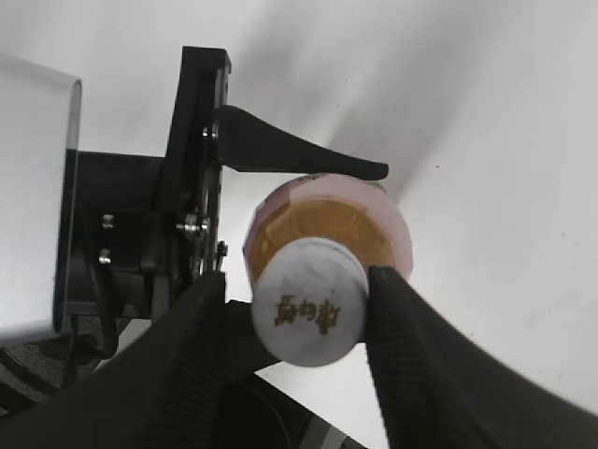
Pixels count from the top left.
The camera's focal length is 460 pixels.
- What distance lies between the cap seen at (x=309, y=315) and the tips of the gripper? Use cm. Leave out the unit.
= 1.3
